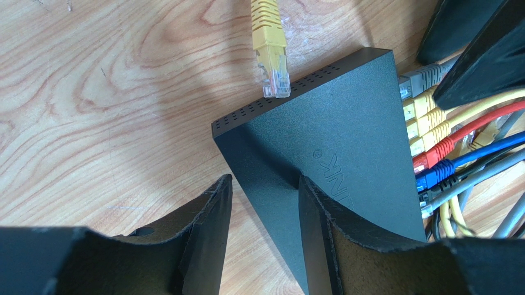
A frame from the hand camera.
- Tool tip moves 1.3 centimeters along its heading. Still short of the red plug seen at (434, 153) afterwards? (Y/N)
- Y
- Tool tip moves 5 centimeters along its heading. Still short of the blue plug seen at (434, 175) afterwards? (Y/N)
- N
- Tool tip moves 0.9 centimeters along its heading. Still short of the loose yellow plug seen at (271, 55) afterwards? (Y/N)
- Y
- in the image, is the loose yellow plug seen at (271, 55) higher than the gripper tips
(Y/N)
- Y
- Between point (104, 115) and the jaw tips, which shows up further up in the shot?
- point (104, 115)
